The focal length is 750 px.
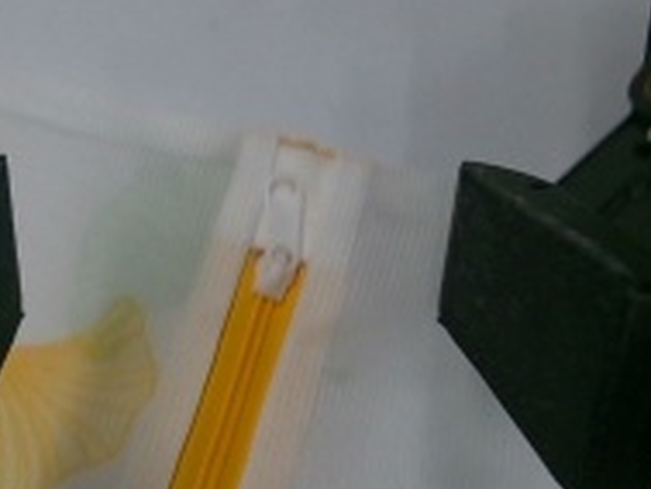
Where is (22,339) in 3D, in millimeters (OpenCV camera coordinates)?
(-58, 18, 135)

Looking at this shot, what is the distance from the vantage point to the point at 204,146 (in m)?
0.16

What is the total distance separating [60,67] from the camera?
6.57 inches

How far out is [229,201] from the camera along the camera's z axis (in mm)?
157

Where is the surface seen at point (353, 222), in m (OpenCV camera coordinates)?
(0.005, -0.005, 0.161)

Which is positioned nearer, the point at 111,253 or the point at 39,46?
the point at 111,253

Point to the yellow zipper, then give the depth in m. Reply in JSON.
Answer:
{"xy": [211, 473], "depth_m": 0.132}

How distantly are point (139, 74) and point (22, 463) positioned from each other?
0.302ft

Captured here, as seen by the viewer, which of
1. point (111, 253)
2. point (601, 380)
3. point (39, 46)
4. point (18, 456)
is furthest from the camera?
point (39, 46)

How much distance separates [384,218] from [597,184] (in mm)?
45

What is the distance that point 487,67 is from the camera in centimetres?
19.4

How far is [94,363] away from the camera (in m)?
0.14

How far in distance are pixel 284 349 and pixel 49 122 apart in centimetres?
7.2

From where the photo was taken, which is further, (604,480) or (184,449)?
(184,449)

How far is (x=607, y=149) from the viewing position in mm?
135

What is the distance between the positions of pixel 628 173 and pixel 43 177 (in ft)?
0.36

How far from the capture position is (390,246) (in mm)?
162

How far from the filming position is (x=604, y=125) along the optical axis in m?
0.19
